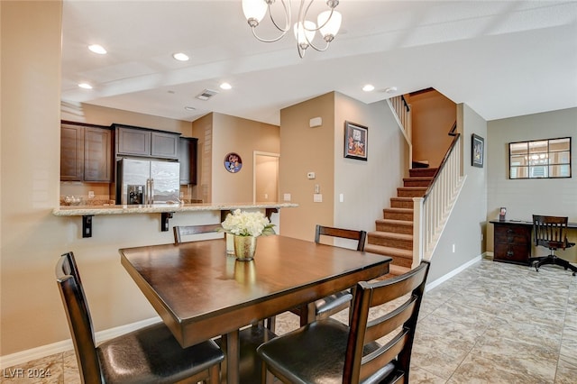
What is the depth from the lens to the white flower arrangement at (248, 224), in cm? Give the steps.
Edges: (221, 223), (274, 228)
Actual span parallel to the image plane: about 28.9 cm
Span in the image = sqrt((274 - 221)^2 + (228 - 223)^2) = 53 px
Focal length: about 280 px
Distance from the camera = focal length * actual span / span in the image = 280 * 28.9 / 53 = 152.7 cm
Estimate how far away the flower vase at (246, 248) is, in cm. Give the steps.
Edges: (245, 235), (245, 261)
Actual span parallel to the image plane: about 13.9 cm
Span in the image = 261 - 235 = 26 px
Distance from the camera = focal length * actual span / span in the image = 280 * 13.9 / 26 = 149.7 cm
